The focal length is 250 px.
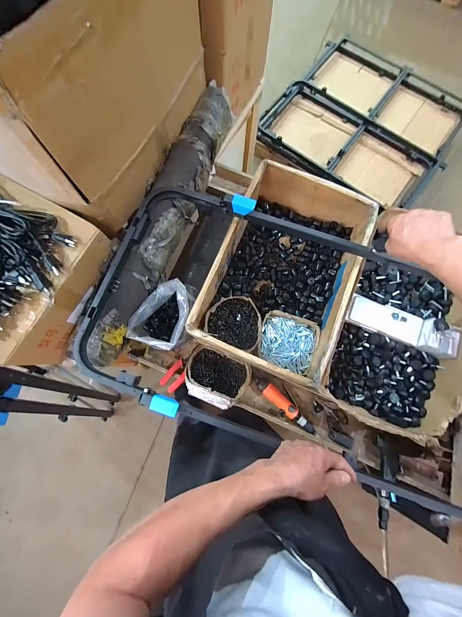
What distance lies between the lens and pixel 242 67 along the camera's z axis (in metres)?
0.798

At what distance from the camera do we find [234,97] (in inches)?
32.67

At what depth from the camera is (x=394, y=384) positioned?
710 mm

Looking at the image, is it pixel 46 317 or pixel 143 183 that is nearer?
pixel 46 317

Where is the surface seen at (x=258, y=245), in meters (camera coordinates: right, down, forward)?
(0.088, -0.205, 0.806)

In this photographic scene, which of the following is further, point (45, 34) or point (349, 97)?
point (349, 97)

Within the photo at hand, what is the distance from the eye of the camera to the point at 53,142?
412 millimetres

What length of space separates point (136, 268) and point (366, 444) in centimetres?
83.2

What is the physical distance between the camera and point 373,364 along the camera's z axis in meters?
0.709

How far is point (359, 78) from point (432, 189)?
922 millimetres

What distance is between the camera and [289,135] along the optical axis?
155.6 cm

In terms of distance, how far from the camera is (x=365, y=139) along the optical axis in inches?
62.85

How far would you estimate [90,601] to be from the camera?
0.269 meters

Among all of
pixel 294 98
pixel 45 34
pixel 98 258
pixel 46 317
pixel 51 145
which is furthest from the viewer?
pixel 294 98

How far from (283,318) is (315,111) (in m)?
1.669

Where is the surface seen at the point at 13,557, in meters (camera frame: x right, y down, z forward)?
(-1.097, 1.255, 1.253)

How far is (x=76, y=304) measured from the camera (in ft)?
1.980

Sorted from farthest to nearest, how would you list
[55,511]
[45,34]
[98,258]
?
1. [55,511]
2. [98,258]
3. [45,34]

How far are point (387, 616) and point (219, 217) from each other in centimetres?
88.4

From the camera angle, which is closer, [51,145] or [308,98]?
[51,145]

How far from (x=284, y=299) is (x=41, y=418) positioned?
4.711 ft

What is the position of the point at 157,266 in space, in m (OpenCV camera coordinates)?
(-0.191, -0.108, 0.647)

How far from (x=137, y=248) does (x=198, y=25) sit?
1.776 feet
